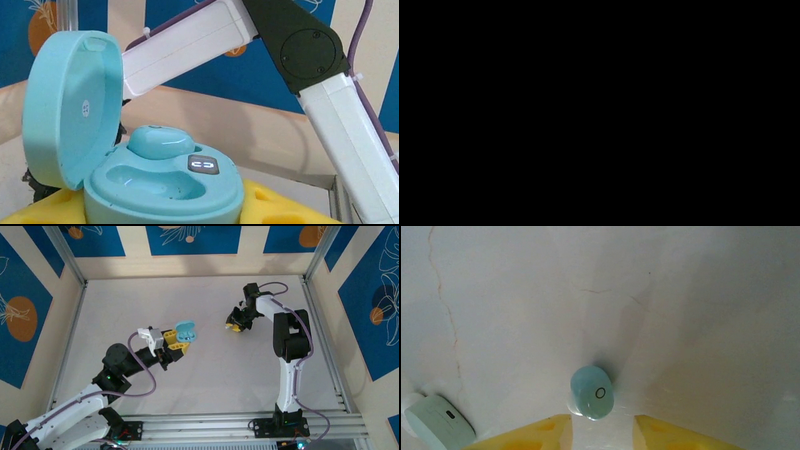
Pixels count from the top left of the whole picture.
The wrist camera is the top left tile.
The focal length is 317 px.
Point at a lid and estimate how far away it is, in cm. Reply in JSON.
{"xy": [71, 109], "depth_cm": 8.0}
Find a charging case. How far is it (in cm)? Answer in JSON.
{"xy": [160, 202], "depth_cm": 6.2}
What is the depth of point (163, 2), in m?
0.77
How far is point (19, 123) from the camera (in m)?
0.81
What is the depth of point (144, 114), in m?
0.87
